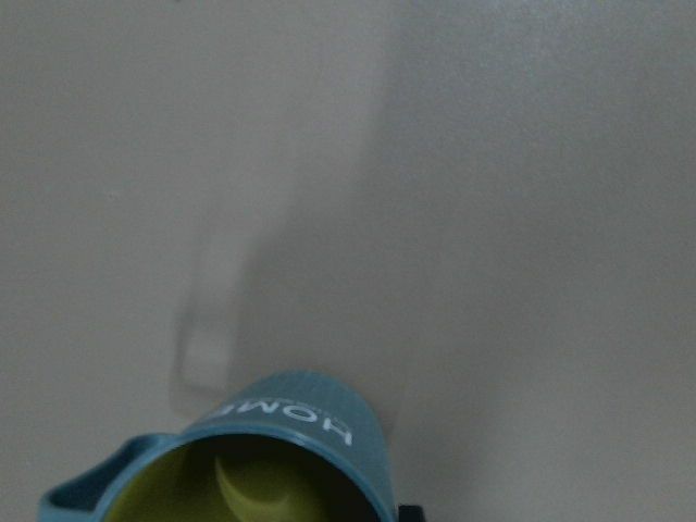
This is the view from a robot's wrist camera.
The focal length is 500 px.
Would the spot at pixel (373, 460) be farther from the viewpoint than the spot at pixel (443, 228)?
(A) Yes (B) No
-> (B)
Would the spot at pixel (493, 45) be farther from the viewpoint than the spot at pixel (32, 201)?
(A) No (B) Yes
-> (A)
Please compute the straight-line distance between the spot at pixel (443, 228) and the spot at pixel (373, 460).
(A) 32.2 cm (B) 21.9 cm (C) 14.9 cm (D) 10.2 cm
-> (D)
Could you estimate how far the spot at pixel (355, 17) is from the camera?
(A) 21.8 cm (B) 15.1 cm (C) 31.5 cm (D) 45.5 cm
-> (A)
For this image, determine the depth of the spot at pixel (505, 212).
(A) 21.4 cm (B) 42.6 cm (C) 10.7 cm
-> (A)
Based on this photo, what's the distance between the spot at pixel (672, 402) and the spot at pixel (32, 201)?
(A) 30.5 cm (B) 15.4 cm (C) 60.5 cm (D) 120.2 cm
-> (A)
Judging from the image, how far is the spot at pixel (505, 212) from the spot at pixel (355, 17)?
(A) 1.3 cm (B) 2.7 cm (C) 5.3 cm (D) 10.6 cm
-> (D)
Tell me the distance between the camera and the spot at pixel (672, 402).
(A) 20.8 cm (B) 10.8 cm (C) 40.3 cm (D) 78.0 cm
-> (A)
